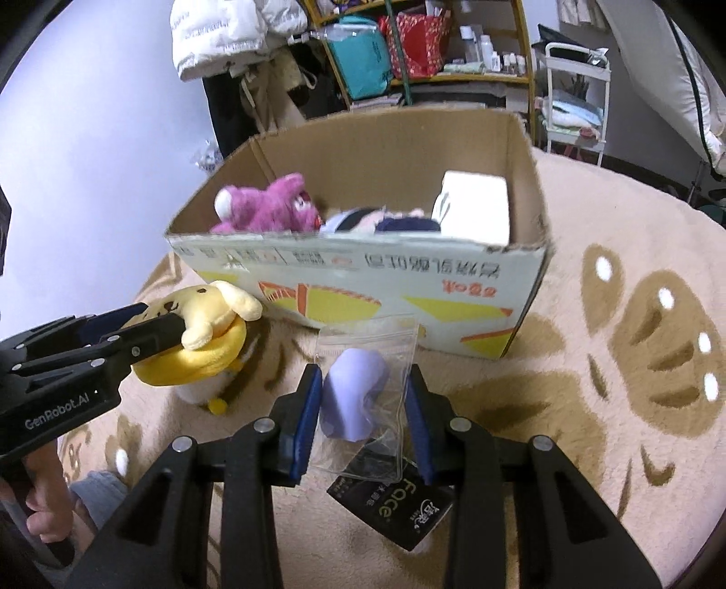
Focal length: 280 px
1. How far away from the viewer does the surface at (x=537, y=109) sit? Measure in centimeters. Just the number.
60.1
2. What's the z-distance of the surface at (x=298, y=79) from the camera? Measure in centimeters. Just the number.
81.7
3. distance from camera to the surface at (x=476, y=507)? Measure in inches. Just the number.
1.8
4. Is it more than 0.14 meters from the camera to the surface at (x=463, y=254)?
No
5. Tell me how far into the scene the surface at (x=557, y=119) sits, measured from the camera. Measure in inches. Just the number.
20.5
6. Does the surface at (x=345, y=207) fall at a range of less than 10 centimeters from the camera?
No
